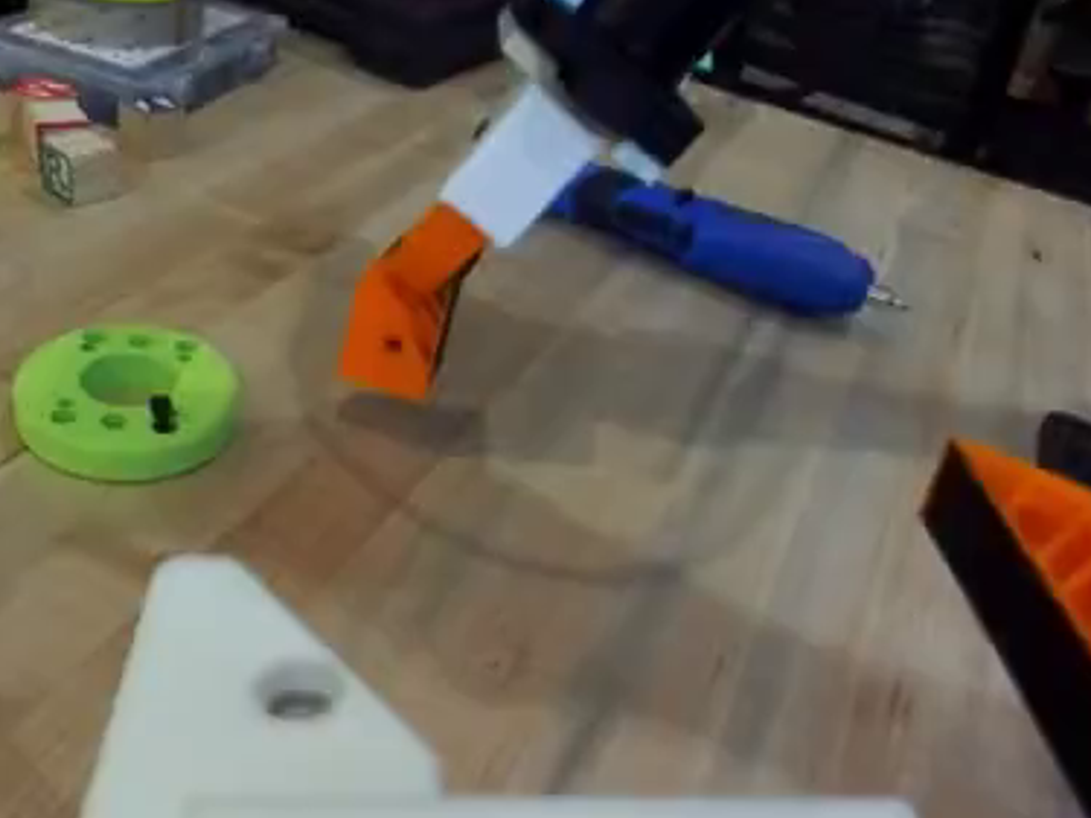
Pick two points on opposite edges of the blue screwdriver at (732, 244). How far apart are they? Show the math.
Actual span ≈ 4.2 cm
Opposite edges: (720, 282), (744, 210)
Span in the image = √((744 - 720)² + (282 - 210)²) = 76 px
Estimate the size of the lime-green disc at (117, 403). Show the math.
Actual span ≈ 8.6 cm
Opposite edges: (13, 403), (237, 403)
Span in the image = 237 - 13 = 224 px
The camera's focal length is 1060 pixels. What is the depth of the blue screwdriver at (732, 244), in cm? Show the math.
Distance = focal length · actual span / span in the image = 1060 · 4.2 / 76 = 58.6 cm
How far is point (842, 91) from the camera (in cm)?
175.1
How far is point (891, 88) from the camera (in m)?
1.71
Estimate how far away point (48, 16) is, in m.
0.68
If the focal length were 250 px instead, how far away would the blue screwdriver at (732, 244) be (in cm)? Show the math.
Distance = focal length · actual span / span in the image = 250 · 4.2 / 76 = 13.8 cm
